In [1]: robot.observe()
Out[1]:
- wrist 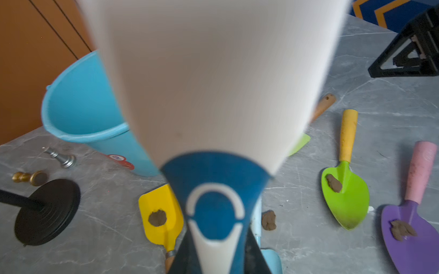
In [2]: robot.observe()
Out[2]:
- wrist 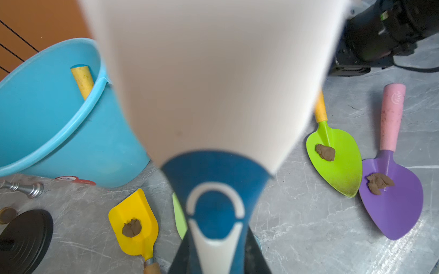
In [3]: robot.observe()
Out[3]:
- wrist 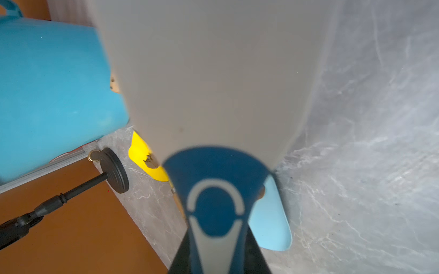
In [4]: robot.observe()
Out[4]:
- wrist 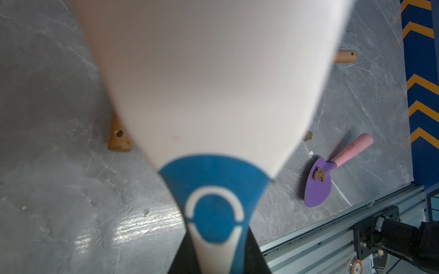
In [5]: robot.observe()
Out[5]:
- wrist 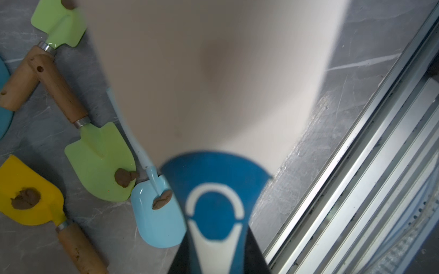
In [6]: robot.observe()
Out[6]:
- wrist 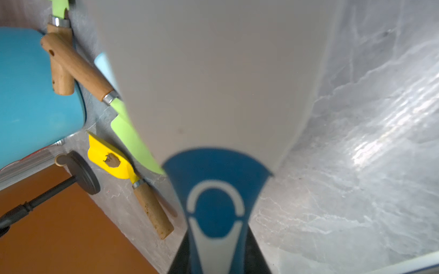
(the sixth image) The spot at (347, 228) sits 5 in from the camera.
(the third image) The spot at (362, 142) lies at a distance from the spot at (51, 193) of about 30 in.
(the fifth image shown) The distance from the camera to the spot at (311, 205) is 10 in.
